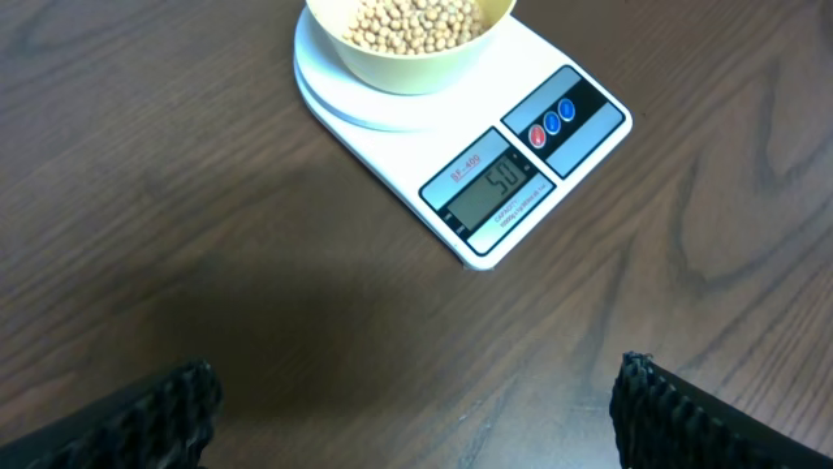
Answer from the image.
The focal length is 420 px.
In image terms, the vertical direction the display @ [501, 177] must move to reach the bowl @ [397, 73] is up.
The glossy white plastic scale @ [406, 134] reaches the display @ [501, 177] after moving, by the camera's directions, 5.7 cm to the right, 2.7 cm down and 0.5 cm back.
